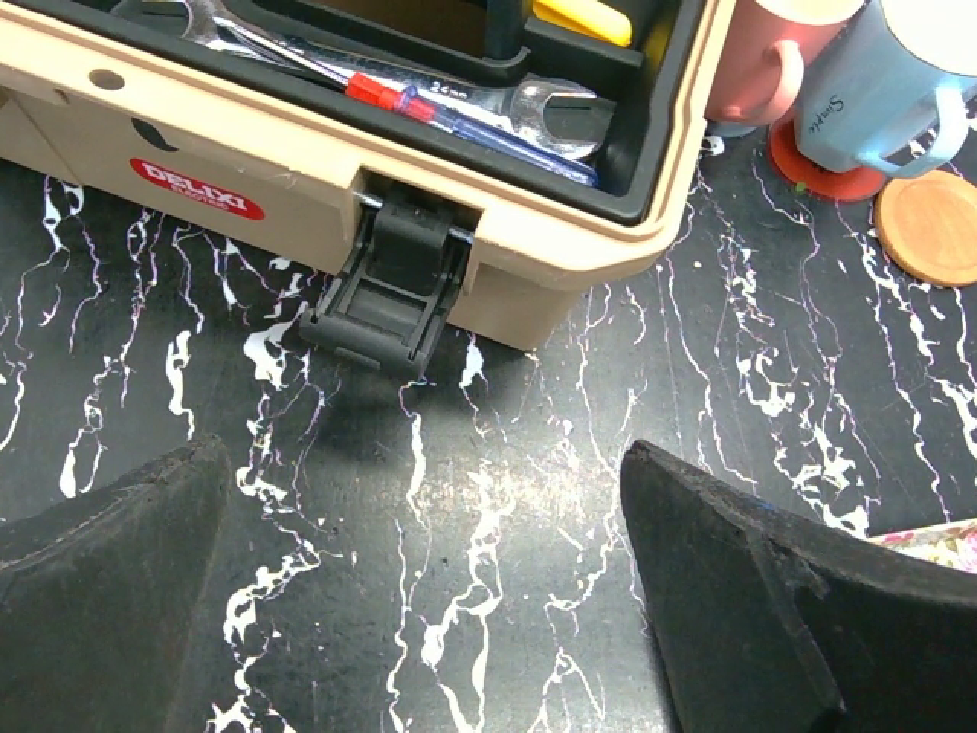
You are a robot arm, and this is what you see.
Query: is the blue cup seen at (919, 52) left of the jaws
Reply YES or NO.
Result: NO.
Query: Along the line the hand is pointing, how far ahead of the fingertips does the blue cup seen at (919, 52) lie?
Result: 28.2 cm.
Query: Left/right offset of the pink cup seen at (762, 38) with respect to the end effector?
Result: Right 19.7 cm.
Query: Estimate how far the toolbox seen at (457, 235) sits to the left or right of the gripper tips.
Result: Right 1.1 cm.
Query: Tell me whether the jaws would still fall short of the pink cup seen at (762, 38) once pushed 20 cm along their axis. Reply YES or NO.
Result: YES.
Query: Quick check: fingertips to the toolbox, along the approach axis, how far?
Result: 12.6 cm.
